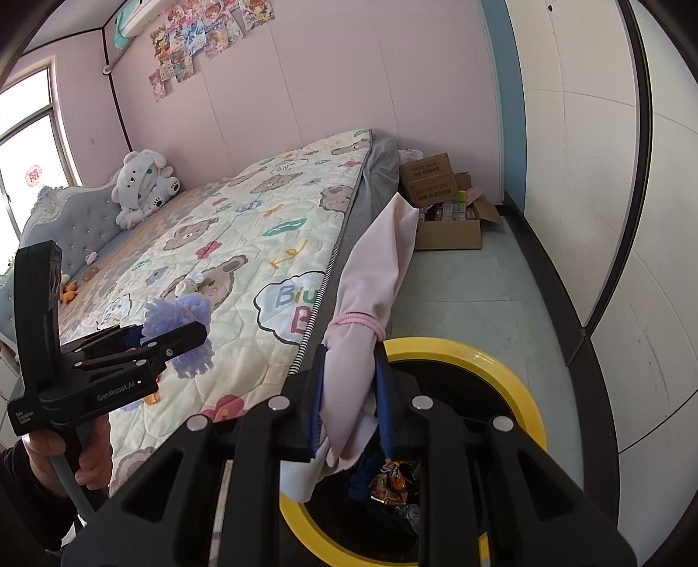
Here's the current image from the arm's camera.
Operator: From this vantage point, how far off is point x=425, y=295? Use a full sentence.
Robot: The estimated depth of point x=425, y=295 from the camera is 113.7 centimetres.
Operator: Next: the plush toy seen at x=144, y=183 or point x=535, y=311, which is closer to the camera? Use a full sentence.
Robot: Between the plush toy seen at x=144, y=183 and point x=535, y=311, the one that comes first in depth is point x=535, y=311.
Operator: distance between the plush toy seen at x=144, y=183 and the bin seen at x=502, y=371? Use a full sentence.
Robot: The Euclidean distance from the plush toy seen at x=144, y=183 to the bin seen at x=502, y=371 measures 247.9 centimetres.
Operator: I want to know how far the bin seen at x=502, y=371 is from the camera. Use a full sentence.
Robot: The bin seen at x=502, y=371 appears at a camera distance of 24.7 centimetres.
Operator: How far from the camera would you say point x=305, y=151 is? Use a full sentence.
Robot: Relative to the camera, point x=305, y=151 sits at a depth of 144.3 centimetres.
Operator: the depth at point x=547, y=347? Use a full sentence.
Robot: From the viewpoint of this photo, point x=547, y=347 is 76.6 centimetres away.
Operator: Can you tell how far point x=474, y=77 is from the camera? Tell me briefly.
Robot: The z-distance from the camera to point x=474, y=77 is 101.8 centimetres.
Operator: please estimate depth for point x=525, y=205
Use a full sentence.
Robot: The estimated depth of point x=525, y=205 from the camera is 105.8 centimetres.
